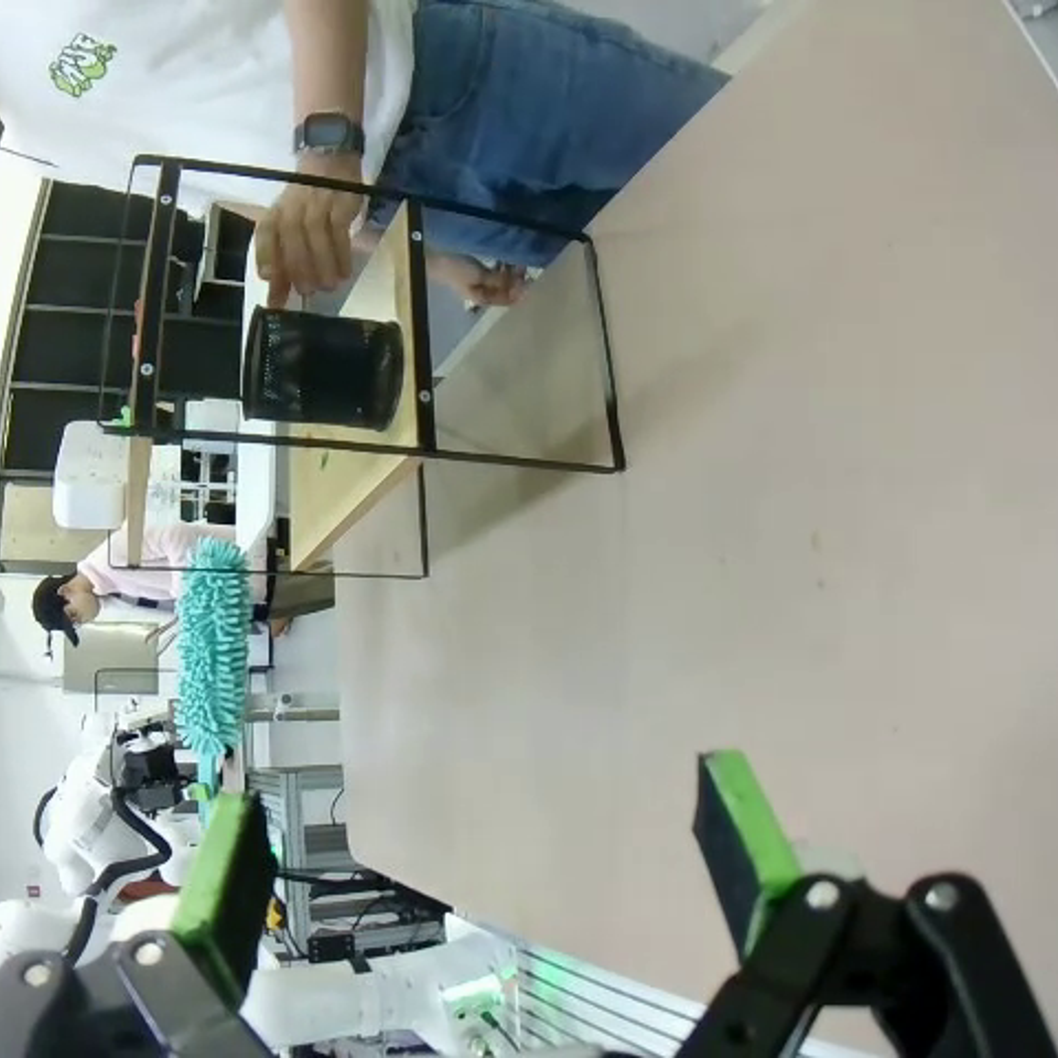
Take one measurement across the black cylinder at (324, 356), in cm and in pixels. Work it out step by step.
Actual span ≈ 7.7 cm
Edge pixels: (318, 423), (329, 318)
Span in pixels = √((329 - 318)² + (423 - 318)²) = 106 px
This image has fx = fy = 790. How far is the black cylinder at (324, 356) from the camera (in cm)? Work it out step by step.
Depth = focal length × actual span / span in pixels = 790 × 7.7 / 106 = 57.4 cm
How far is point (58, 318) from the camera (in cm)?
508.3
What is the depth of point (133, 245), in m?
5.274
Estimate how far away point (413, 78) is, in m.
0.665
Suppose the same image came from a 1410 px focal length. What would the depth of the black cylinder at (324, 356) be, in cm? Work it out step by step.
Depth = focal length × actual span / span in pixels = 1410 × 7.7 / 106 = 102.4 cm
